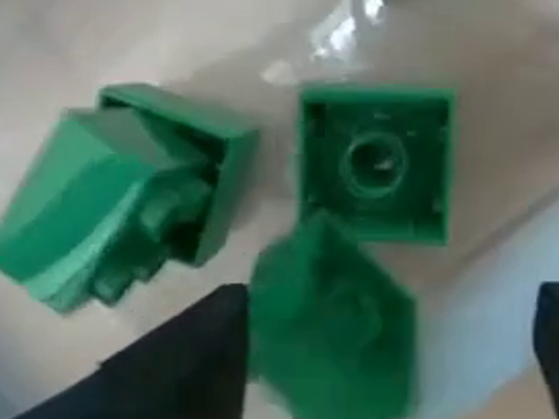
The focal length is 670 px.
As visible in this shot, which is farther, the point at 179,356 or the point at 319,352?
the point at 319,352

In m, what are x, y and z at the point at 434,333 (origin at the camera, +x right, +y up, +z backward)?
(0.040, -0.032, -0.171)

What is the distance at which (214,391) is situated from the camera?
0.086 meters

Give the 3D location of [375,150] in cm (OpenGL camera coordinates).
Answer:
(2.0, 1.2, -13.9)

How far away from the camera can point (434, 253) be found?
165 millimetres

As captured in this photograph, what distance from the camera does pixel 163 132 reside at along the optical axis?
0.138 metres

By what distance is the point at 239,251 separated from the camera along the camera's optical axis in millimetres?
177

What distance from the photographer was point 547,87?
0.150m

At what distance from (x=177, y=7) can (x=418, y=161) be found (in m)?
0.073

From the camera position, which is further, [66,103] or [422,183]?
[66,103]

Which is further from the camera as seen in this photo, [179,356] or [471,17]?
[471,17]

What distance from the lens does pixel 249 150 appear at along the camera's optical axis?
157mm

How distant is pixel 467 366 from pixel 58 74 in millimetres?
131

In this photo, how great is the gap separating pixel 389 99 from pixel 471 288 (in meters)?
0.060

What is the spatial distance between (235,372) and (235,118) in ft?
0.269

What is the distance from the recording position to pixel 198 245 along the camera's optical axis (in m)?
0.146

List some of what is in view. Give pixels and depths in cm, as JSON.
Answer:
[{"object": "blurred green block", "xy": [329, 335], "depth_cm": 12.6}]

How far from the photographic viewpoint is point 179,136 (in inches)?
5.62
